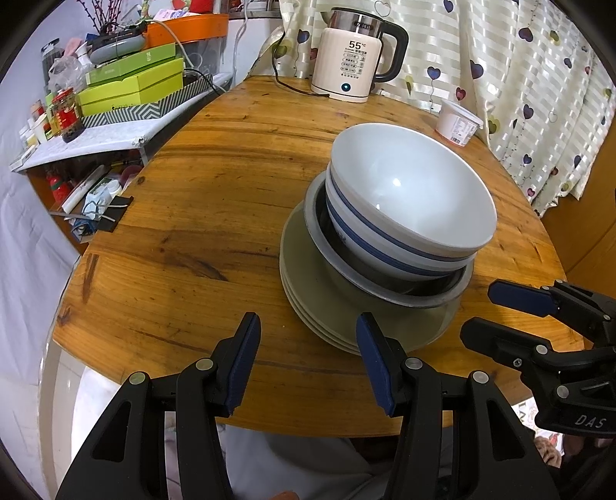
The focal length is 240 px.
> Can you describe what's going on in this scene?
A black gripper reaches over a wooden table where bowls are stacked on top of some plates. An electric kettle and a small white tub stand near a patterned curtain at the back. To the left, a cluttered side shelf holds green boxes, jars and other household items.
> If you stretched a string from the cream electric kettle @ x=352, y=65 straight to the point at x=387, y=172, how long would it be in metres?
0.416 m
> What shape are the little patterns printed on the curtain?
Many of the patterns on the curtain are heart-shaped.
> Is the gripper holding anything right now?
No, nothing
> Report the depth value at the round wooden table @ x=200, y=215. In metres, please.
0.210 m
> From the camera's point of view, is the white plastic tub @ x=458, y=122 more than 0.7 m away? Reply YES or NO.
NO
